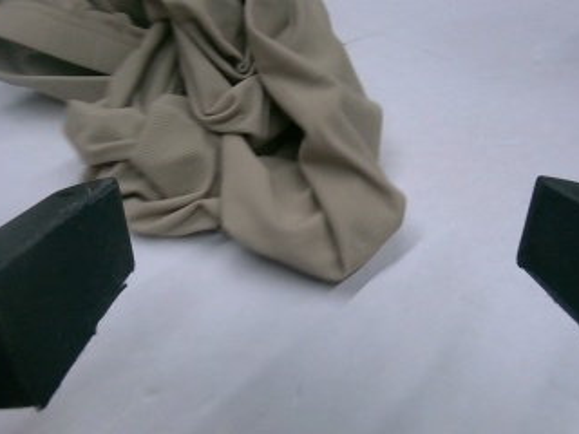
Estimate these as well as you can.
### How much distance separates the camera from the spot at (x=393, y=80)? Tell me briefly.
The spot at (x=393, y=80) is at a depth of 25.1 cm.

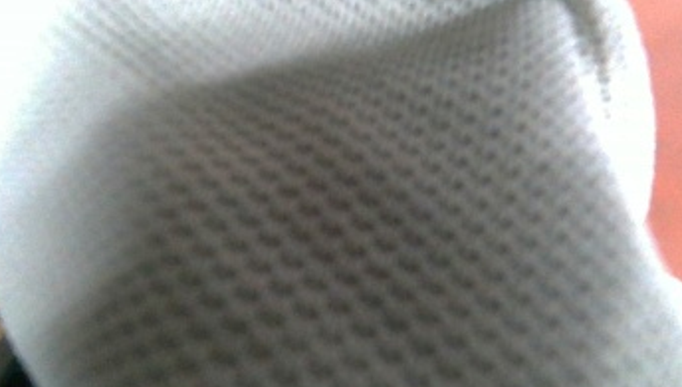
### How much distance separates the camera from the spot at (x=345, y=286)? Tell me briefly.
The spot at (x=345, y=286) is at a depth of 4.8 cm.

